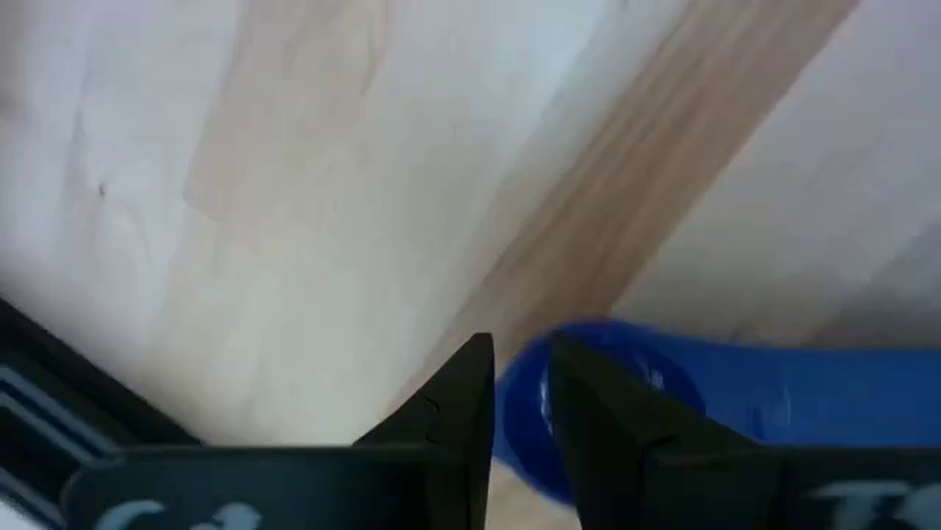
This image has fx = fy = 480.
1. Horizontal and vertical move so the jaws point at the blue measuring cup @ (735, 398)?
Right 53 mm, down 13 mm
